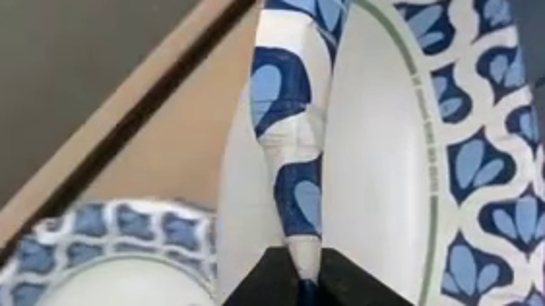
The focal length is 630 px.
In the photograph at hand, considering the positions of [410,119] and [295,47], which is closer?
[295,47]

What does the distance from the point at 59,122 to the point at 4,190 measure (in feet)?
0.66

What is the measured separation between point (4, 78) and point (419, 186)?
4.985ft

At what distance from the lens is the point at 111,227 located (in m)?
0.36

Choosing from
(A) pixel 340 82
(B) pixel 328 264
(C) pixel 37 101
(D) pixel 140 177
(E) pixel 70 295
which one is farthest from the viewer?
(C) pixel 37 101

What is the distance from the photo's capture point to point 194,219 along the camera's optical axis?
0.36 meters

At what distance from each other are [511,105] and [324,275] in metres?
0.11

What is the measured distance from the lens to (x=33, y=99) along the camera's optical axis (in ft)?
4.92

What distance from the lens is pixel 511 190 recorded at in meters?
0.18

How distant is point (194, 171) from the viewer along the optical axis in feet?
1.46

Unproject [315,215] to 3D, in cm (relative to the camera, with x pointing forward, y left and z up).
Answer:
(9.8, -0.7, -1.0)

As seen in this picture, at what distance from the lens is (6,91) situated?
150.4 centimetres

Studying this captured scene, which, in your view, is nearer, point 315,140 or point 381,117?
point 315,140

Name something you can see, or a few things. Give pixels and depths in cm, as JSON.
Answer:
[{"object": "blue-and-white patterned bowl", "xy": [398, 105], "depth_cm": 17.8}]

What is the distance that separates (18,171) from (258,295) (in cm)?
147.5

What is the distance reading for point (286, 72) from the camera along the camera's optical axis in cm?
10.6

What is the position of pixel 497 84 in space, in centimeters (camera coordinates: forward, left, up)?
(18.2, -6.4, 2.0)

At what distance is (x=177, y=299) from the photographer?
37.0cm
